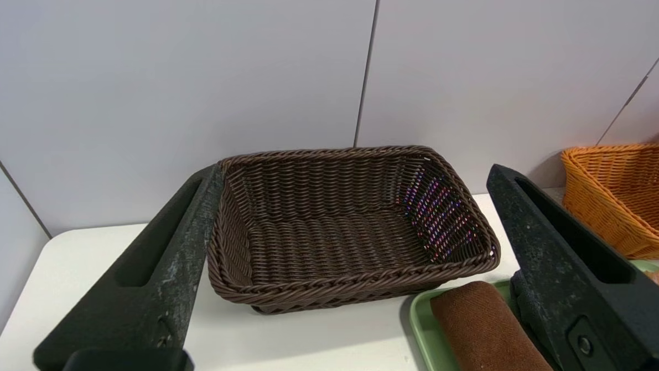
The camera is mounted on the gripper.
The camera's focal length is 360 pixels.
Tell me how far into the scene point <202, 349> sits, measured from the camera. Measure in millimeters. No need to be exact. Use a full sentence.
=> From where the picture was taken, point <202, 349> is about 368 mm away.
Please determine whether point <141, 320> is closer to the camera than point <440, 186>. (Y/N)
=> Y
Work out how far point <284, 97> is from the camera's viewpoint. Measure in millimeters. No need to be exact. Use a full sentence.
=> The depth at point <284, 97> is 405 mm.
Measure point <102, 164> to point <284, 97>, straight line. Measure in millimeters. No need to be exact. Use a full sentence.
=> The actual distance between point <102, 164> and point <284, 97> is close to 228 mm.
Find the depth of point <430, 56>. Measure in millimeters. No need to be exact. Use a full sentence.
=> Point <430, 56> is at a depth of 409 mm.
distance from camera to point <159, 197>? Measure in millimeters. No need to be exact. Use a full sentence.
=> The camera sees point <159, 197> at a depth of 464 mm.
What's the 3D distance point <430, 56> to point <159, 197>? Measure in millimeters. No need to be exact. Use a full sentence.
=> Point <159, 197> lies at a distance from point <430, 56> of about 381 mm.
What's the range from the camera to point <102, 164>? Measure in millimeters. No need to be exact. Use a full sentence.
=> Seen from the camera, point <102, 164> lies at a depth of 413 mm.
